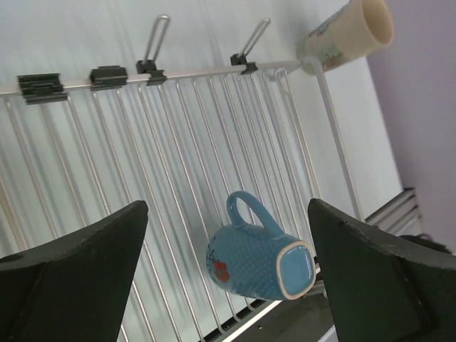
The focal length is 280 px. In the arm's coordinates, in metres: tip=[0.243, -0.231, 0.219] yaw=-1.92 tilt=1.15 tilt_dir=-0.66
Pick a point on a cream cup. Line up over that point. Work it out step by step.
Cream cup: at (347, 33)
Where the gripper would land: (128, 214)
Offset right in the image ≈ 0.289 m
Offset up in the image ≈ 0.279 m
Image right, in the arm's axes = (cos(yaw), sin(yaw)) = (cos(-1.92), sin(-1.92)) = (-0.342, -0.940)
Image up, in the arm's axes = (-sin(yaw), cos(yaw)) = (0.940, -0.342)
Move = offset right × image right + offset up × image up = 0.289 × (-0.342, -0.940) + 0.279 × (0.940, -0.342) = (0.163, -0.367) m
Target = tip + move = (0.243, -0.231) + (0.163, -0.367) = (0.406, -0.598) m
Distance to move = √(0.163² + (-0.367)²) = 0.402 m
Lined up already (within 0.02 m)? 0.402 ≥ 0.02, so no
